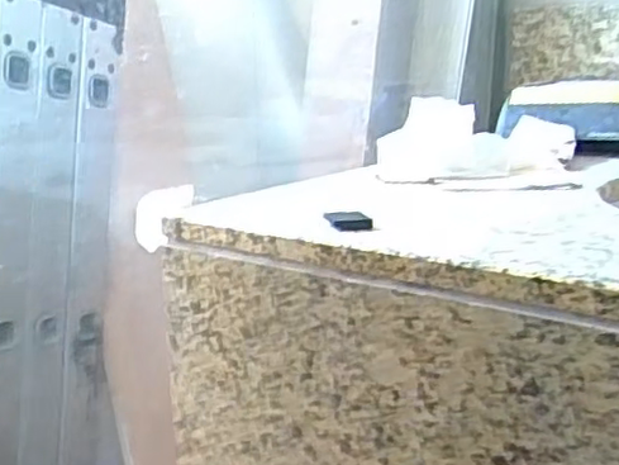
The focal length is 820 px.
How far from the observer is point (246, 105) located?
50.56 inches

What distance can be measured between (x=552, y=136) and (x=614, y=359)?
17.72 inches

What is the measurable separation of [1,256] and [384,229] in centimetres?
48.9

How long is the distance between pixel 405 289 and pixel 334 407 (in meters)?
0.101

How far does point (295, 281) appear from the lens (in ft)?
1.751

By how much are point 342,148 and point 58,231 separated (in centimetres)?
35.8

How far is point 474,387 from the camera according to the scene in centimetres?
46.3

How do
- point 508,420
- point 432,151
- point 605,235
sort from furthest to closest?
point 432,151, point 605,235, point 508,420

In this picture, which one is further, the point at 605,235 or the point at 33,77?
the point at 33,77

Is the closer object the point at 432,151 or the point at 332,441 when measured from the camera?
the point at 332,441

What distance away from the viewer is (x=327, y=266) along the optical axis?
1.691ft

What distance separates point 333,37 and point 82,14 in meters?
0.304

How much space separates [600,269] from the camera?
0.436 m

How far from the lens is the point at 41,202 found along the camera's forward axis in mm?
890

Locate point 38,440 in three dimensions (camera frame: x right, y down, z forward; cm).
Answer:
(-31.1, 23.8, 92.4)

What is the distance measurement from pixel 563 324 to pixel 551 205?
18.2 cm

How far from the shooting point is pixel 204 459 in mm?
622

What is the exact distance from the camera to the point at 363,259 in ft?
1.627

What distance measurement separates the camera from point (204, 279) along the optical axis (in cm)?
58.7

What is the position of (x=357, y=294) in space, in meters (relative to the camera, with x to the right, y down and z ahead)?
(0.029, 0.038, 0.505)

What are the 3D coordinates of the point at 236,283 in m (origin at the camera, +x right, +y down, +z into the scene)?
(-0.051, 0.035, 0.568)

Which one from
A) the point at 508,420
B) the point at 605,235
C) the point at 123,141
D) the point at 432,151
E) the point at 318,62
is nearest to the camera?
the point at 508,420
